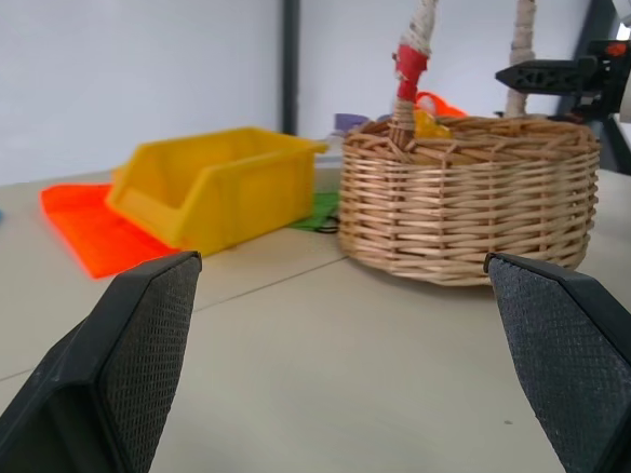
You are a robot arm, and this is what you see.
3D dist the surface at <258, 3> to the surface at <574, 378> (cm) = 95.9
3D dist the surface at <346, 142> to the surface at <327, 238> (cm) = 10.6
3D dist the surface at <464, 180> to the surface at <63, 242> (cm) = 34.4
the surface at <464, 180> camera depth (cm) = 27.9
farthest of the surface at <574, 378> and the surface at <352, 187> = surface at <352, 187>
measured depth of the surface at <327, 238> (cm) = 41.0
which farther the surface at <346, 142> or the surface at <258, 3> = surface at <258, 3>
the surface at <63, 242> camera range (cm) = 38.1
